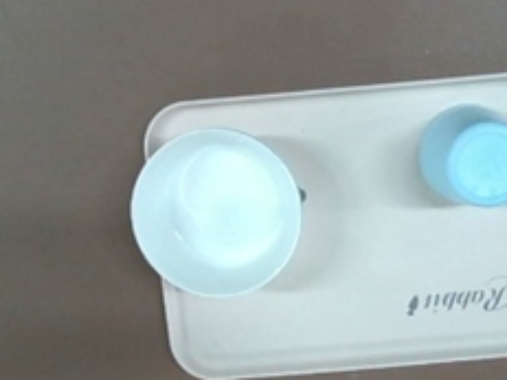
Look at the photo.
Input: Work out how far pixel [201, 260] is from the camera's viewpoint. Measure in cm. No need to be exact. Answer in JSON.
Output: {"answer_cm": 57}
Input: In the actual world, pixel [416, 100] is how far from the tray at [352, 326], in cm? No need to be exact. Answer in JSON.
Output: {"answer_cm": 18}
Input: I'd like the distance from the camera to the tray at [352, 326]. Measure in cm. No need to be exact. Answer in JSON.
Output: {"answer_cm": 59}
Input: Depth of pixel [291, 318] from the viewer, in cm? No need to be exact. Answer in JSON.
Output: {"answer_cm": 60}
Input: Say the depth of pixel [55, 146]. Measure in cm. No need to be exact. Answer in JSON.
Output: {"answer_cm": 60}
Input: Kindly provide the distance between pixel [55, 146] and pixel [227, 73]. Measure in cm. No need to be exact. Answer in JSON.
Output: {"answer_cm": 14}
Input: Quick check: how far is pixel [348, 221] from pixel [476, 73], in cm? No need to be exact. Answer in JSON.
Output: {"answer_cm": 15}
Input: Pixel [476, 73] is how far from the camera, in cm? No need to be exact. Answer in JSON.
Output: {"answer_cm": 56}
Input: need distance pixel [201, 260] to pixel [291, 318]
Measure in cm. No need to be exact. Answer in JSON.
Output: {"answer_cm": 9}
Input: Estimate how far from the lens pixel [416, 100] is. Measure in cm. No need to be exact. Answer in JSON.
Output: {"answer_cm": 57}
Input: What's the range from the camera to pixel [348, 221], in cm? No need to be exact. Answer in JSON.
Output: {"answer_cm": 58}
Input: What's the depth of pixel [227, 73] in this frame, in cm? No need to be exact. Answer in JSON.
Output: {"answer_cm": 58}
